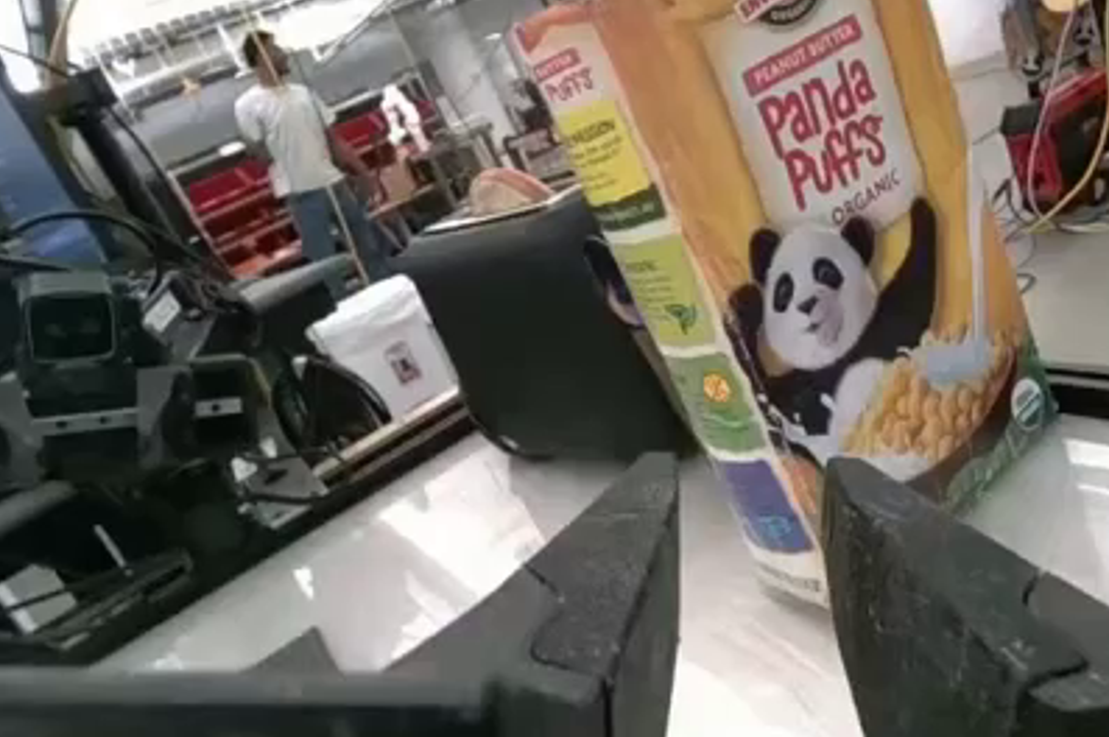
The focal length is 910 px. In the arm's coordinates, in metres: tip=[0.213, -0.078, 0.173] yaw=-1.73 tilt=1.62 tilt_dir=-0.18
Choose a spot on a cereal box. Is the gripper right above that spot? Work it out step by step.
Cereal box: pixel (814, 252)
Where the gripper would land: below the picture
Offset right in the picture ≈ 0.033 m
Offset up in the picture ≈ 0.252 m
Picture right, in the arm's axes = (cos(yaw), sin(yaw)) = (cos(-1.73), sin(-1.73)) = (-0.159, -0.987)
Picture up, in the arm's axes = (-sin(yaw), cos(yaw)) = (0.987, -0.159)
Move = offset right * picture right + offset up * picture up = 0.033 * (-0.159, -0.987) + 0.252 * (0.987, -0.159) = (0.243, -0.073) m
New position = tip + move = (0.213, -0.078) + (0.243, -0.073) = (0.456, -0.151) m
Distance to move = sqrt(0.243^2 + (-0.073)^2) = 0.254 m
Lined up (within 0.02 m)? 0.254 >= 0.02, so no
